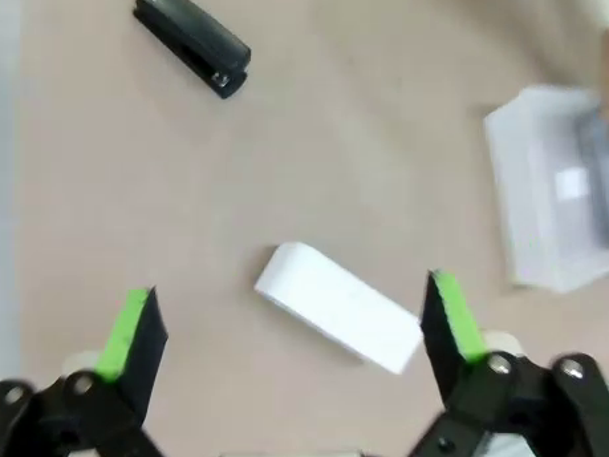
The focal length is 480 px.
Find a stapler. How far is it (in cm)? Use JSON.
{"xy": [194, 39], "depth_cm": 38.8}
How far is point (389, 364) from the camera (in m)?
0.349
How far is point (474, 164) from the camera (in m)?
0.495
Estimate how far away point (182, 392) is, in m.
0.373
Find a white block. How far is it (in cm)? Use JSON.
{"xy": [340, 307], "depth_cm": 34.6}
